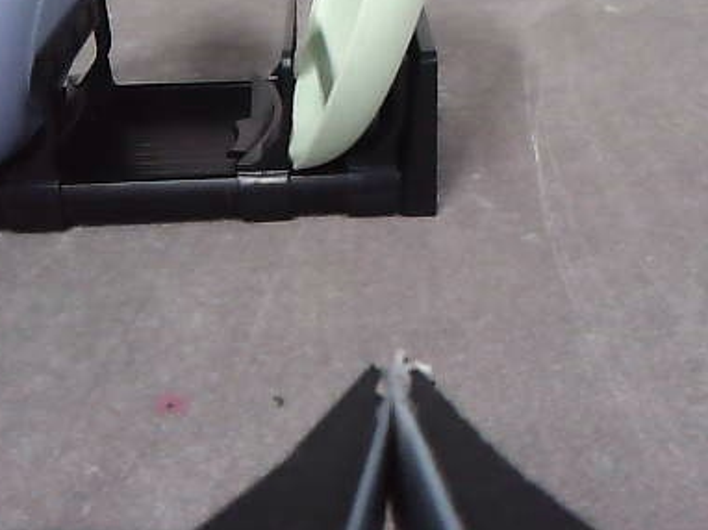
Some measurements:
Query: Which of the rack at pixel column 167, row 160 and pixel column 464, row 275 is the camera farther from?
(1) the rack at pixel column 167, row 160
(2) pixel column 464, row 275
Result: 1
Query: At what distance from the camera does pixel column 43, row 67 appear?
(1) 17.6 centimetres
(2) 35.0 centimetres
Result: 2
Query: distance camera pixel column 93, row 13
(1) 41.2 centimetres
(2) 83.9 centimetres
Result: 1
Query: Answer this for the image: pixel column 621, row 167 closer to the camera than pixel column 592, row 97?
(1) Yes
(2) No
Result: 1
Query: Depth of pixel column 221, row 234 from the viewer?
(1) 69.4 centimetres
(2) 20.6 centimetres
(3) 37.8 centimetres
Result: 3
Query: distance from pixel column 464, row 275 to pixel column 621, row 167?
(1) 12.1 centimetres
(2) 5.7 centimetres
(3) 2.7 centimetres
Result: 1
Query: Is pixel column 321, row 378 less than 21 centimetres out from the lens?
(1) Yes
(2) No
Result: 2
